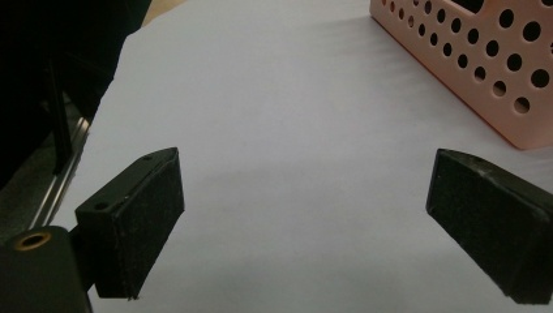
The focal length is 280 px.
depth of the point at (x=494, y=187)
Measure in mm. 73 mm
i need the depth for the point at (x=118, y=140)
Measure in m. 0.20 m
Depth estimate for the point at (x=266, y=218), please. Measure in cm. 15 cm
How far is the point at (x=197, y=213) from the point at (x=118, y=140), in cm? 9 cm
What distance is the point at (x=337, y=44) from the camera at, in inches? 11 in
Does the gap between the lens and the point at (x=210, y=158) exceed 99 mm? yes
